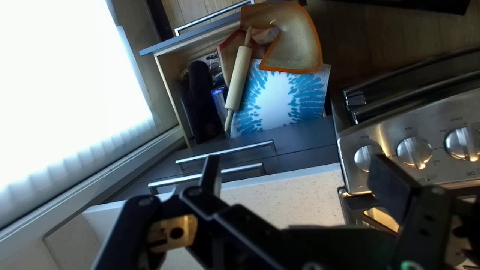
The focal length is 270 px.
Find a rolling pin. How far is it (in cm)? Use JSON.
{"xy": [239, 76], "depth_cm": 114.6}
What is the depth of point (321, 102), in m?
1.03
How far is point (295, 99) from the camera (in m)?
1.07
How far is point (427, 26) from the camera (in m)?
1.14
